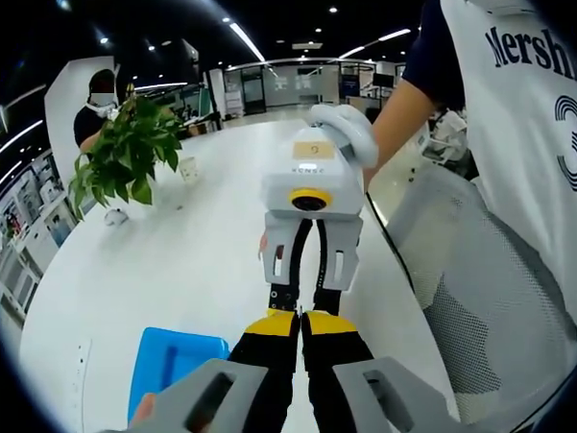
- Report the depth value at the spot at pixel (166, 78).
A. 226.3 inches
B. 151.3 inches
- B
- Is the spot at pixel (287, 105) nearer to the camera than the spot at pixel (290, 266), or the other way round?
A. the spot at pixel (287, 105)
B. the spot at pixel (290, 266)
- B
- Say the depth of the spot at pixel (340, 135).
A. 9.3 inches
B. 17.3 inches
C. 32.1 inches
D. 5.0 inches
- D
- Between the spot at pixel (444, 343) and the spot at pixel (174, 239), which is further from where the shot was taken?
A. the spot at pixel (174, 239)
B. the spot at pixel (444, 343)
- A
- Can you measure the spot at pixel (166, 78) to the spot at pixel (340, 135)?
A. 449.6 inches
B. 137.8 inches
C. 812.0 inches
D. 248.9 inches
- D
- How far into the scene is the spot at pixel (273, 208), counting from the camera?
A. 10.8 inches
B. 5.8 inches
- B
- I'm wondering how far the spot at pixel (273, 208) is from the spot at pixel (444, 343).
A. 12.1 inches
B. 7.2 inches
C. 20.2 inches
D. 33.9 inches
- A
